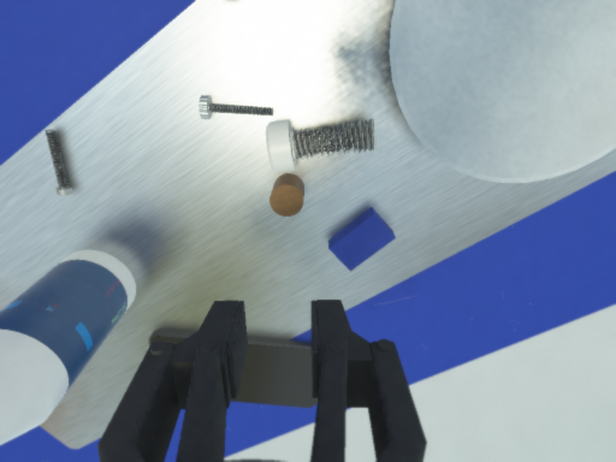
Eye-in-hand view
**Calculate the distance from the phone seen at <266, 369> to the bottle seen at <57, 335>.**
approximately 16.1 centimeters

**How far away from the viewer does the cylinder seen at <288, 195> sit?**
approximately 24.0 centimeters

**Quick check: how far is the cylinder seen at <288, 195> from the bolt seen at <315, 142>?**
approximately 3.7 centimeters

**What is the distance between the camera and the phone seen at <266, 369>?**
approximately 32.3 centimeters

**how far away is the block seen at <361, 240> from the camera in this shot**
approximately 26.5 centimeters

**I'm trying to tell which is farther from the camera, the surface at <592, 220> or the bolt seen at <315, 142>.**
the surface at <592, 220>

**Between the plate seen at <508, 83> and the block seen at <361, 240>, what's the distance?**
approximately 13.0 centimeters

**For the plate seen at <508, 83> and the surface at <563, 372>, whose distance to the camera is larger?**
the surface at <563, 372>

